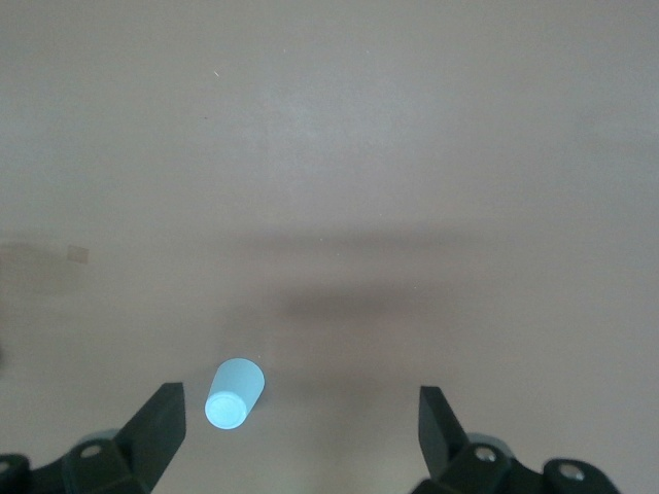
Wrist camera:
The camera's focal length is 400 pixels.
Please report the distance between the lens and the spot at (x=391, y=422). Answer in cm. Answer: The z-distance from the camera to the spot at (x=391, y=422) is 62.6cm.
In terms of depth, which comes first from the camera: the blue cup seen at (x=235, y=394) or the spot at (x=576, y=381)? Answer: When the blue cup seen at (x=235, y=394) and the spot at (x=576, y=381) are compared by distance to the camera, the closer is the blue cup seen at (x=235, y=394).
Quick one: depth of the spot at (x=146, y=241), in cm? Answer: The z-distance from the camera to the spot at (x=146, y=241) is 57.0cm.
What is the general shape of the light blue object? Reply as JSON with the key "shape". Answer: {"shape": "tapered cylinder"}
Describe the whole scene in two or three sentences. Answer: A light blue, cup-like object sits on a plain, greyish-beige surface with soft shadows and reflections. Two black gripper fingers reach in from the bottom corners. The rest of the surface is mostly empty, apart from a small tan square mark at the left.
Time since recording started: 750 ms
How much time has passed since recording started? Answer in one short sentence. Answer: 750 ms have passed since recording started.
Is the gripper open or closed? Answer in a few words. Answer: It is open.
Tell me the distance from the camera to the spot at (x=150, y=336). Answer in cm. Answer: The camera is separated from the spot at (x=150, y=336) by 59.9cm.
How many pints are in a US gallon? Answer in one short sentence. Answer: There are 8 pints in a US gallon.
